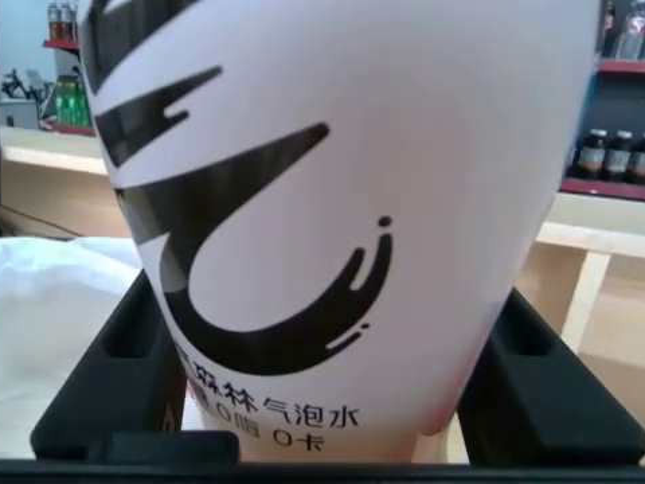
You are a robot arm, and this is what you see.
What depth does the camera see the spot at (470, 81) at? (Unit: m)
0.048 m

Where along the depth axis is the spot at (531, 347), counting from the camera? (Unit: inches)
3.5 in

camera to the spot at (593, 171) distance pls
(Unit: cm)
166.5 cm

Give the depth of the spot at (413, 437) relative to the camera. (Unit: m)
0.081 m

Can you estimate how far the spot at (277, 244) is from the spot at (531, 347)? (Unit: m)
0.060 m

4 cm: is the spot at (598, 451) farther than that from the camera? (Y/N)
Y

